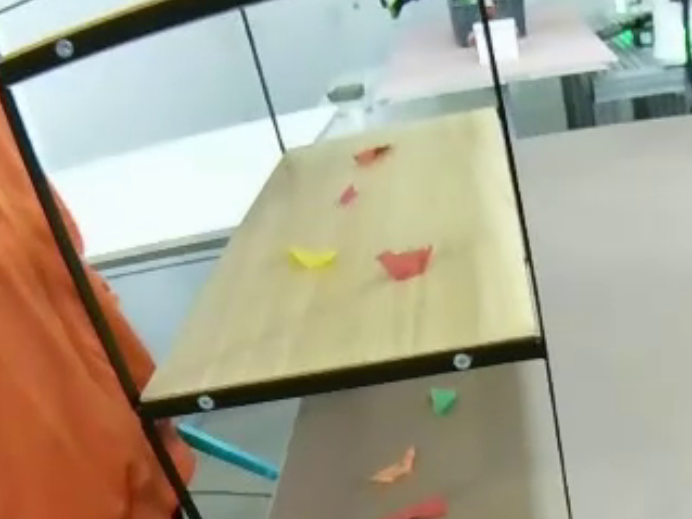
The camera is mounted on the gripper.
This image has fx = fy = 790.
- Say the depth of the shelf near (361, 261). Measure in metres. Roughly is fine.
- Looks like 0.46 m.
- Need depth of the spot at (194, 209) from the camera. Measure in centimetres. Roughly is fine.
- Around 121 cm.
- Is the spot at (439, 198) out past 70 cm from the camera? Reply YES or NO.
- NO
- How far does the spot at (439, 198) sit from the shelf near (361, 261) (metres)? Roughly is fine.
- Just about 0.09 m.
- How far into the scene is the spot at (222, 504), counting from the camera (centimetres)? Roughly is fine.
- The camera is 183 cm from the spot at (222, 504).
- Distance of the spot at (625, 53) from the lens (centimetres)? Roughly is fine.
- Close to 210 cm.
